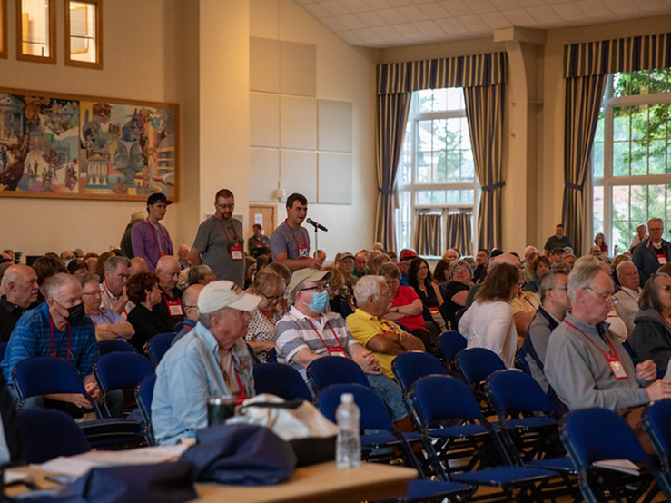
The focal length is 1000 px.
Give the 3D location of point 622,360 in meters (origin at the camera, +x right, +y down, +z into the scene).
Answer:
(1.43, 0.55, 5.00)

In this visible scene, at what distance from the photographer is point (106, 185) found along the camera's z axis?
54.0 feet

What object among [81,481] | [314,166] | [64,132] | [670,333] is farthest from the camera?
[314,166]

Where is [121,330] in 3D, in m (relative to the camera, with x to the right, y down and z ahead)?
(-1.41, 0.52, 6.55)

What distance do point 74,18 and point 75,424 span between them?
1364 centimetres

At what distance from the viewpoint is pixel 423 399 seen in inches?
190

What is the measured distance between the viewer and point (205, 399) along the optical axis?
3770mm

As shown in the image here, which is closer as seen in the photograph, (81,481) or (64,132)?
(81,481)

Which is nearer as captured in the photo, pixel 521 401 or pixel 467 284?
pixel 521 401

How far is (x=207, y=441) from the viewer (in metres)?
2.85

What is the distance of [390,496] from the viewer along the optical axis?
3000 mm

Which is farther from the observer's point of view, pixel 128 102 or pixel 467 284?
pixel 128 102

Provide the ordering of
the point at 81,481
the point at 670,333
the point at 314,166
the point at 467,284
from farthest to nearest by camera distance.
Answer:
the point at 314,166 > the point at 467,284 > the point at 670,333 > the point at 81,481

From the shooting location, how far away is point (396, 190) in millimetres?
20453

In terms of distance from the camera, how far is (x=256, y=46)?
1836cm

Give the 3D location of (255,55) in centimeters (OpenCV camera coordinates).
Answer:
(-147, -360, 1836)

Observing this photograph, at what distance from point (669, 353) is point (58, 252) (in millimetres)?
11953

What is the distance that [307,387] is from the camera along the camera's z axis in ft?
16.6

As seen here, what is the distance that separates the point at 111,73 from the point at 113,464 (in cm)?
1445

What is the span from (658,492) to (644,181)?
1323 cm

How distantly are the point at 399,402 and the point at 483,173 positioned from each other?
13579mm

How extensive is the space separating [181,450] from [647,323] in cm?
387

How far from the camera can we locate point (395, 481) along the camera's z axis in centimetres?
294
